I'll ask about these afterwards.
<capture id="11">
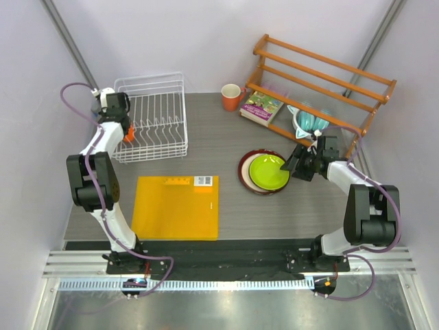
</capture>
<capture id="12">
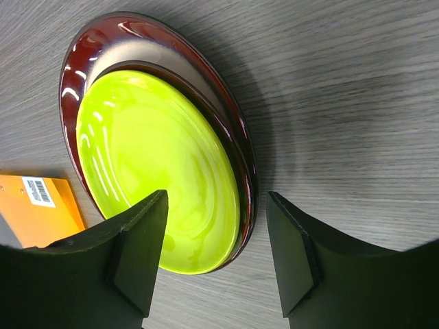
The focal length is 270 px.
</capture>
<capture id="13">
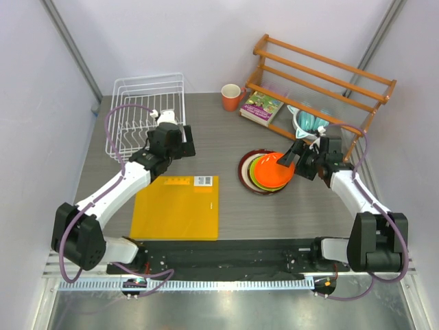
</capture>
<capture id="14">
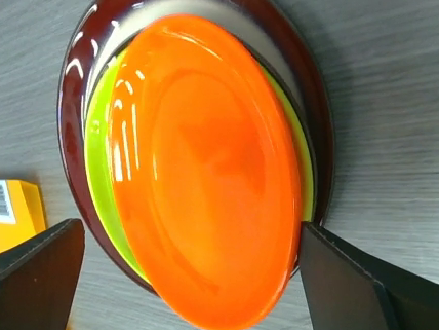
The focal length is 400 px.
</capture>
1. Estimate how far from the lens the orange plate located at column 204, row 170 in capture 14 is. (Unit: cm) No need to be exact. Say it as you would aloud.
Twenty centimetres
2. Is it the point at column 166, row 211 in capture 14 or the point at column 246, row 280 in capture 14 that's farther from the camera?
The point at column 166, row 211 in capture 14
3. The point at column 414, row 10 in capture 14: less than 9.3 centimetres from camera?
No
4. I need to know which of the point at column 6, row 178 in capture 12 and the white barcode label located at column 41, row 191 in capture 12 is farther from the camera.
The point at column 6, row 178 in capture 12
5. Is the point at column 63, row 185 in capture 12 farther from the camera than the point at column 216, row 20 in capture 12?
Yes
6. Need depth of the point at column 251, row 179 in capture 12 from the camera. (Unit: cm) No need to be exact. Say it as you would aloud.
Fifteen centimetres
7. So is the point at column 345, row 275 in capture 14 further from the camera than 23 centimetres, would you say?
No
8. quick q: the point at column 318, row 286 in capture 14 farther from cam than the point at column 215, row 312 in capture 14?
No
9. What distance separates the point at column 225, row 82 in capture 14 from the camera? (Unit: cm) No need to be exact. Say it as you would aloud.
Eighteen centimetres
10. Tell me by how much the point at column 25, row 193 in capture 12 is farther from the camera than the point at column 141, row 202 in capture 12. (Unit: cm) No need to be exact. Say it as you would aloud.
Twenty-six centimetres
